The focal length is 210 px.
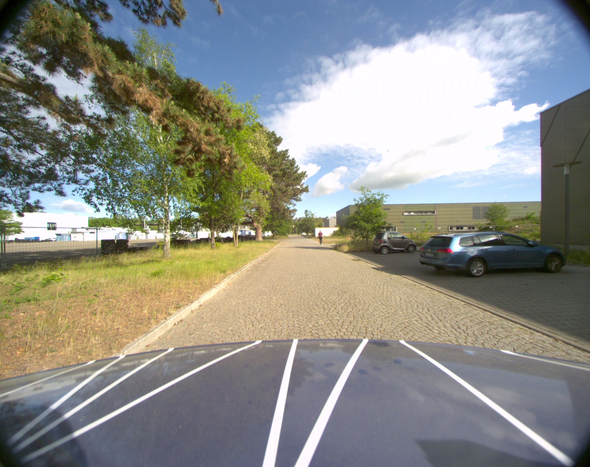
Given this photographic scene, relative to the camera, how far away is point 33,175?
7.77 meters

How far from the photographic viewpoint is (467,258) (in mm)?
6763

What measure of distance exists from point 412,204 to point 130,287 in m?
78.2

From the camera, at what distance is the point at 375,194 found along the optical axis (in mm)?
18371

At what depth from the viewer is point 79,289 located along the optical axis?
16.7 feet

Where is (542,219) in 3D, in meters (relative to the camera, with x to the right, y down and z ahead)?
(18.62, -1.20, 15.66)

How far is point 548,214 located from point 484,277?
49.3 feet

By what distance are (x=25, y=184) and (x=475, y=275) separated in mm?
15193

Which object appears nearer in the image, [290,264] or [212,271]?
[212,271]

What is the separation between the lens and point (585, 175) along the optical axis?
13391mm

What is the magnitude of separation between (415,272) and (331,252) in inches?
346

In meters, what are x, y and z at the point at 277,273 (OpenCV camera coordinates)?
(-0.77, 1.58, 8.68)

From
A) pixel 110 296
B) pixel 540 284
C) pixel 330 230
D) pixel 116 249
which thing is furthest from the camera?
pixel 330 230

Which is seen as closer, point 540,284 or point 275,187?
point 540,284

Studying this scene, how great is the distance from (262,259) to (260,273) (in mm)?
4937

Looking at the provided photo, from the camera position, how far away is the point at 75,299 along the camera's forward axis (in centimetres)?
447

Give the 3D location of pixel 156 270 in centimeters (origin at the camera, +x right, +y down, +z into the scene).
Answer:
(-493, 121, 731)

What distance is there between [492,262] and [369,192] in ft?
38.1

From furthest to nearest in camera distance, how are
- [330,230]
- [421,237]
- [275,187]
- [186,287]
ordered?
[330,230] → [421,237] → [275,187] → [186,287]

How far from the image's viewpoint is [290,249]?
2036 centimetres

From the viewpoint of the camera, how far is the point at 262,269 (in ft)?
32.9

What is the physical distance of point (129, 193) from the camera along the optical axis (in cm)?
975

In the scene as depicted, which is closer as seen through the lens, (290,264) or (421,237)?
(290,264)
